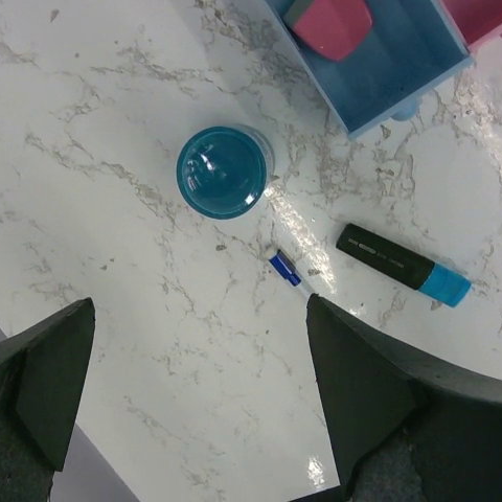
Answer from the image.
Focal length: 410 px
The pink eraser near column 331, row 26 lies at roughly 27.8 cm from the camera.
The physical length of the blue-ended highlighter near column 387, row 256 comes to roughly 10.7 cm.
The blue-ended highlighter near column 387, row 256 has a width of 2.6 cm.
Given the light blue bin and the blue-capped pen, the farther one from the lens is the blue-capped pen.
